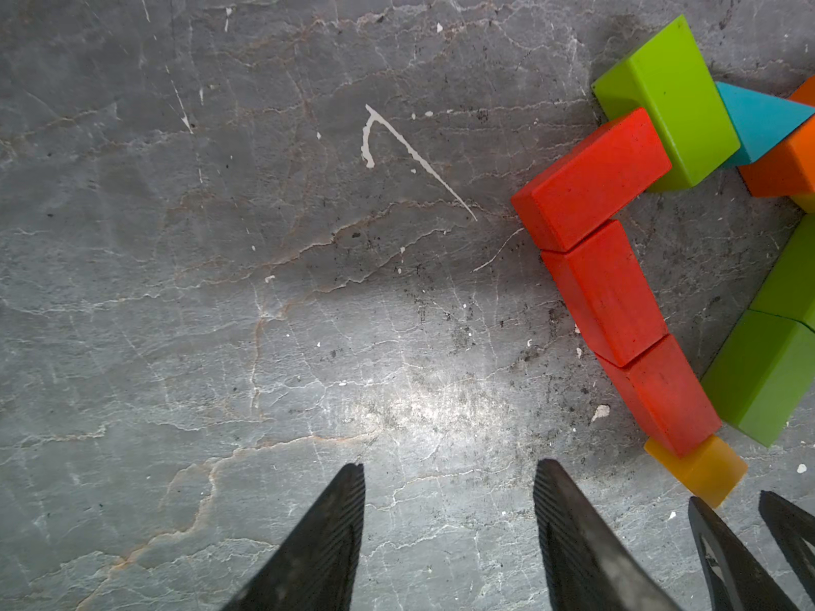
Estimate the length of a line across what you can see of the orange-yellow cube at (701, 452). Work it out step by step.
Actual size ~ 2.9 cm
Edges: (677, 480), (716, 436)
Size in pixels = sqrt((716 - 677)**2 + (480 - 436)**2) = 59 px
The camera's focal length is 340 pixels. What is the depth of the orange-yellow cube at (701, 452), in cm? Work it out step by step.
Distance from the camera = focal length * actual size / size in pixels = 340 * 2.9 / 59 = 16.7 cm
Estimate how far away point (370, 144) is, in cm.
15.7
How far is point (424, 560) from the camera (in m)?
0.196
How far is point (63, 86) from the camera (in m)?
0.137
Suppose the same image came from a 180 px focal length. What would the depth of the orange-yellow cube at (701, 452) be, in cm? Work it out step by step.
Distance from the camera = focal length * actual size / size in pixels = 180 * 2.9 / 59 = 8.8 cm
